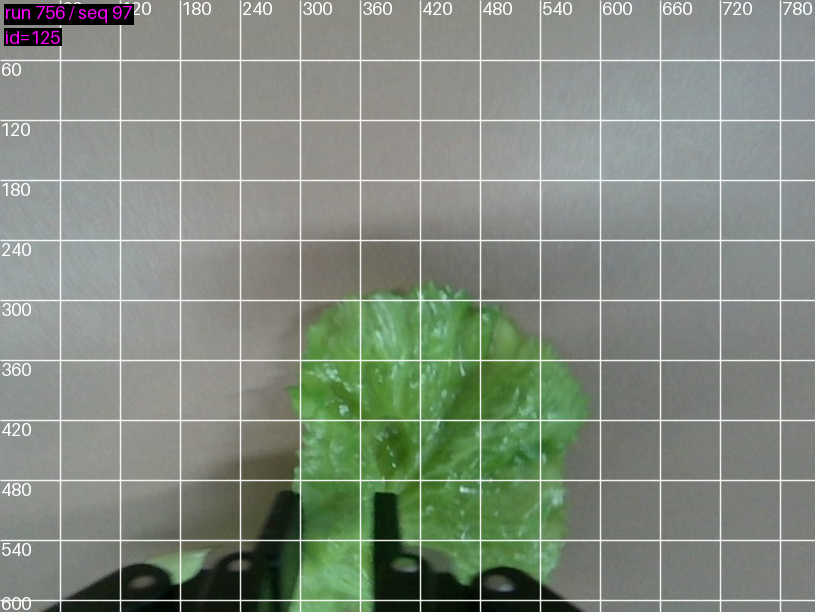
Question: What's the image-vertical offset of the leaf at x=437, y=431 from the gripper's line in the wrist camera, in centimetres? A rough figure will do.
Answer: 3 cm up

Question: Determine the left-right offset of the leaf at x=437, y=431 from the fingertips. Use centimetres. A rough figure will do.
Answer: 3 cm to the right

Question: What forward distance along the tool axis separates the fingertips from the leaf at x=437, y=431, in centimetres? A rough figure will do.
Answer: 2 cm

